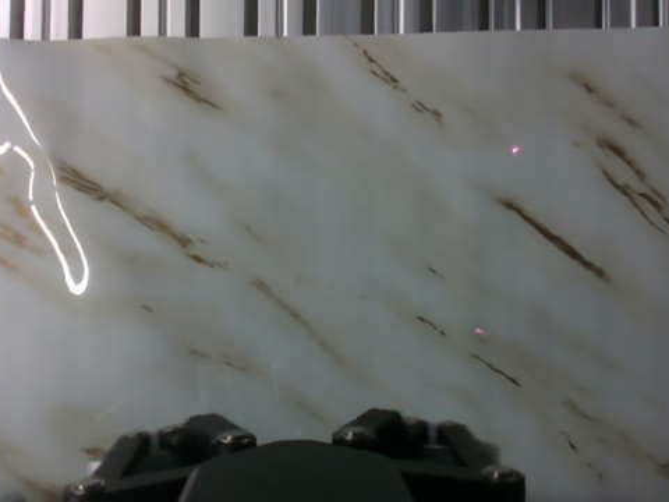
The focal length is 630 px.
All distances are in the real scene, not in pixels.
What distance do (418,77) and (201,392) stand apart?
0.261 metres

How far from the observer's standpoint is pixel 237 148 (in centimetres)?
42.8

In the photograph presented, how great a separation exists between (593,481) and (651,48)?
11.73 inches

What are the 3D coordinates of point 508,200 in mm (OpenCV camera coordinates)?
(119, -35, 438)

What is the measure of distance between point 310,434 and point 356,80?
243 mm

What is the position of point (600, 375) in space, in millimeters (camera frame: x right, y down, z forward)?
(180, 84, 439)

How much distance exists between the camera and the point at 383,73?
17.08 inches

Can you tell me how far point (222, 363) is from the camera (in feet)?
1.396

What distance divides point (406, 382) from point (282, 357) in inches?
3.39

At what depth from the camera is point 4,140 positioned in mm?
420

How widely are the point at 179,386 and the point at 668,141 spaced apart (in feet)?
1.226

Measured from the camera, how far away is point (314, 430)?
42.8 centimetres

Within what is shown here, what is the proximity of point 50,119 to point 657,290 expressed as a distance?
0.429 m

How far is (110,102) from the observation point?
0.424 metres

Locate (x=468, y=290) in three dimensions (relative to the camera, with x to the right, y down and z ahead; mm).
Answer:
(92, 27, 435)

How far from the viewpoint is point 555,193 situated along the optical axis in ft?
1.442

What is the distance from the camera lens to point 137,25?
42.7 centimetres

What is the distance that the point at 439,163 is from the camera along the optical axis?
43.5cm
